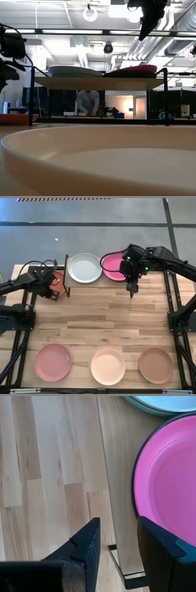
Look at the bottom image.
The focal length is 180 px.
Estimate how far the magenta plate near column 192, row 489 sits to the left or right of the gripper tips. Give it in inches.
4.1 inches right.
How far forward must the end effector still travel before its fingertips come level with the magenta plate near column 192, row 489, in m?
0.116 meters.
